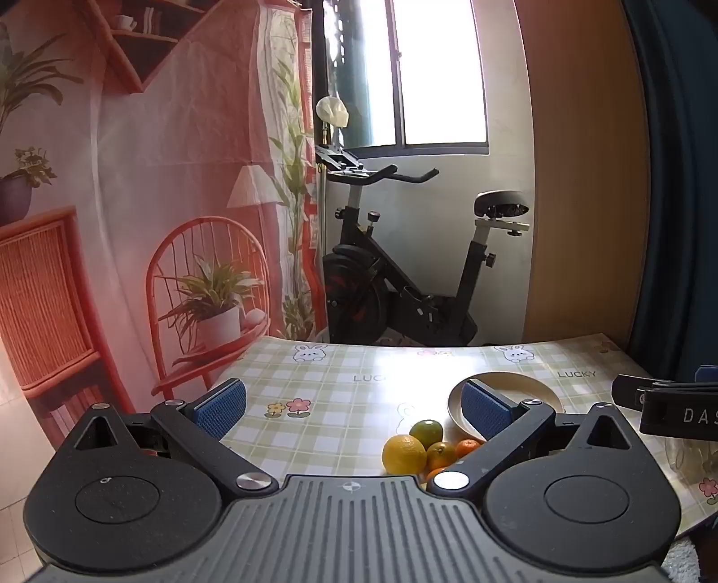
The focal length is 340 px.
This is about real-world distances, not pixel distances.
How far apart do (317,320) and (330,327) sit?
19.4cm

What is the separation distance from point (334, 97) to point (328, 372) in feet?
5.31

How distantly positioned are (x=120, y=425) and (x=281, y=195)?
41.43 inches

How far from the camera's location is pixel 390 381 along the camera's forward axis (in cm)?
60.7

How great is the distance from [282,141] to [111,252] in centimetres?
68.7

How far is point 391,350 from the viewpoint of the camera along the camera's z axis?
72.2 centimetres

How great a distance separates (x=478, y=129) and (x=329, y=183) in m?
0.83

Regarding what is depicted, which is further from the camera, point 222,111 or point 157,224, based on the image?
point 222,111

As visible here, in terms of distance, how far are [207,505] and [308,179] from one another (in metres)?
1.32

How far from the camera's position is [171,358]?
0.70m

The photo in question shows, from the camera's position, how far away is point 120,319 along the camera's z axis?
56.7 centimetres

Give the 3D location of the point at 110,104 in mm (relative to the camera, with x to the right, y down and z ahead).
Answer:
(-492, -405, 460)

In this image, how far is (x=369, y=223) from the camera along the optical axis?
4.643 ft

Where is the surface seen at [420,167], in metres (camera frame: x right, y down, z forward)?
(0.317, -0.624, 1.441)

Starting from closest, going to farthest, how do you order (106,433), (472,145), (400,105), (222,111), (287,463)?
(106,433) < (287,463) < (222,111) < (472,145) < (400,105)

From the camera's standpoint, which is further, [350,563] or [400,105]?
[400,105]

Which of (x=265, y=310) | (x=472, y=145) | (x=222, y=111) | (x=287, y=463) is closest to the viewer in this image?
(x=287, y=463)

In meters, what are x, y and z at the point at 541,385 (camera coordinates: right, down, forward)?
(0.324, 0.142, 0.497)

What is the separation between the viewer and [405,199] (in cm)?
155.8

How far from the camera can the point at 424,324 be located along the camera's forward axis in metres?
1.37

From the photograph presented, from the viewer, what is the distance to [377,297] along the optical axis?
145.0 centimetres

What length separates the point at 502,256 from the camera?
1.49m
